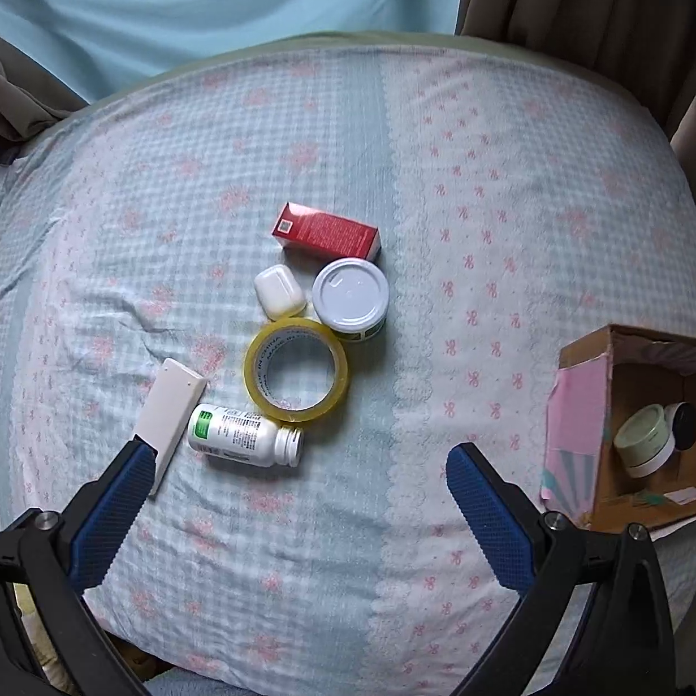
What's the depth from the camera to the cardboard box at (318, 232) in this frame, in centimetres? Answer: 33.2 centimetres
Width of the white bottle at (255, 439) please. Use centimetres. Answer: 4.6 centimetres
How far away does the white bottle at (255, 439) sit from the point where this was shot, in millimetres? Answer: 302 millimetres
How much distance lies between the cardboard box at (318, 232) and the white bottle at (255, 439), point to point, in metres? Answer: 0.207 metres
